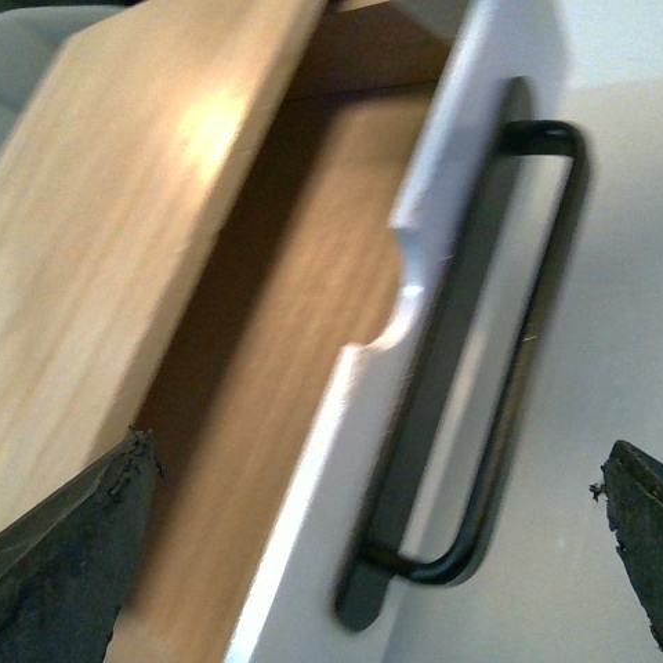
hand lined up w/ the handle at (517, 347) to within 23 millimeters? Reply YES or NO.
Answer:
NO.
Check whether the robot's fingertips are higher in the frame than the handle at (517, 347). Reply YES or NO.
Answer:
NO.
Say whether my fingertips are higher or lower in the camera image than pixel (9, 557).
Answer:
Higher.
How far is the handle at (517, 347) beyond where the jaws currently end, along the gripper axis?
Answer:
Approximately 6.7 centimeters.
